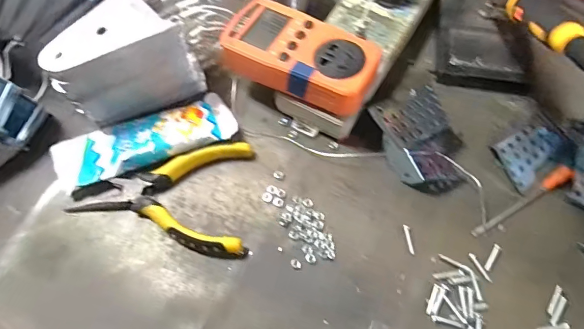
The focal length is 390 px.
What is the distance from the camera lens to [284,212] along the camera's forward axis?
12.81 inches

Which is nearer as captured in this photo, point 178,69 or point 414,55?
point 178,69

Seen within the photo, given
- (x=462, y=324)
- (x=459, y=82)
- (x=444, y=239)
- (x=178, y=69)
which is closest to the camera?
(x=462, y=324)

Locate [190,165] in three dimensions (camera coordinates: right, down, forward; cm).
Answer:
(-8.7, 0.1, 33.9)

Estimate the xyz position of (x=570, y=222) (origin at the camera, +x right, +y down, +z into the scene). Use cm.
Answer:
(22.5, 4.7, 32.0)

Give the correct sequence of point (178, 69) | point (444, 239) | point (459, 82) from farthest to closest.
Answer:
point (459, 82)
point (178, 69)
point (444, 239)

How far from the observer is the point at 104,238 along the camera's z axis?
31.9cm

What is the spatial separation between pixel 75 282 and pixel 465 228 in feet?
1.026

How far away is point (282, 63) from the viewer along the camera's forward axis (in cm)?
31.9

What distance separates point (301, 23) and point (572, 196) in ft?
0.875

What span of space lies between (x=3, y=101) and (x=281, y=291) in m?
0.271

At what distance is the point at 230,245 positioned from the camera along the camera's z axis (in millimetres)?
302

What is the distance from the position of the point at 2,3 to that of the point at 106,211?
0.218 meters

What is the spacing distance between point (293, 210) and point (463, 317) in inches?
5.79

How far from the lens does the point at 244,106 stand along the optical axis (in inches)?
14.93

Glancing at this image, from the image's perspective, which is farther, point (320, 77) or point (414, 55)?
point (414, 55)

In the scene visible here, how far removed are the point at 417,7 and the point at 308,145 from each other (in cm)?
18.1

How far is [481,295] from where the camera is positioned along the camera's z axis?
0.961 ft

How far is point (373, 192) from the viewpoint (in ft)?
1.098

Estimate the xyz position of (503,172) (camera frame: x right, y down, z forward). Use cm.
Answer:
(18.3, 0.7, 34.1)

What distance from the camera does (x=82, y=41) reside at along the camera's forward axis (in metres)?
0.301

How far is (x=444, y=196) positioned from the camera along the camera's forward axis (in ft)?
1.093

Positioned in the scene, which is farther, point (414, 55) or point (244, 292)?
point (414, 55)
